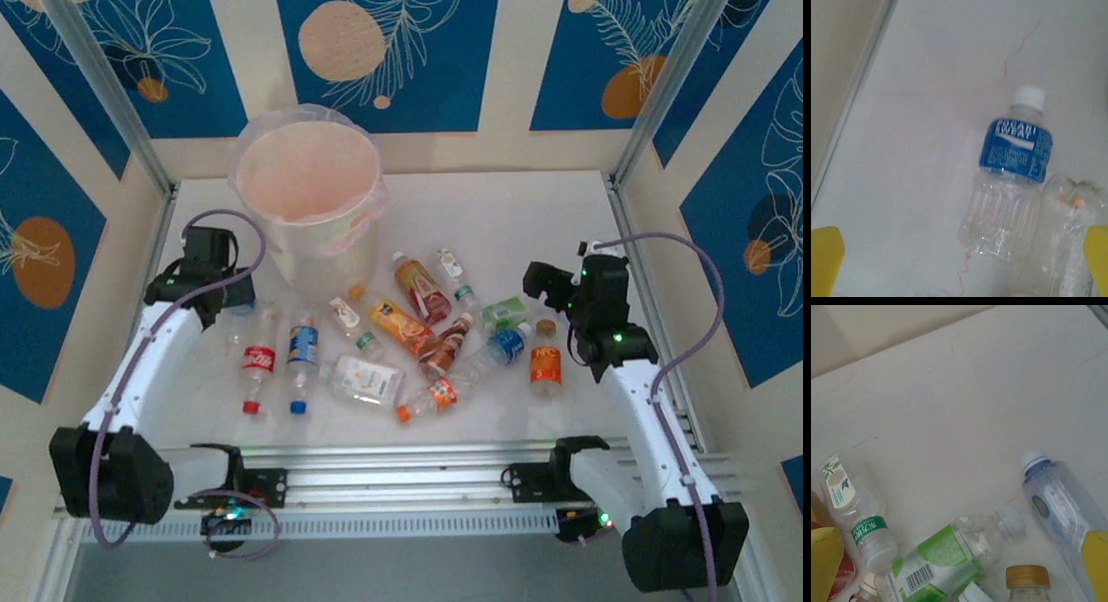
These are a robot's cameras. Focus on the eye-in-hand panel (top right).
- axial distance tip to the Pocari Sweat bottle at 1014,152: 0.115 m
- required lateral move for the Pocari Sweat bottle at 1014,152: right
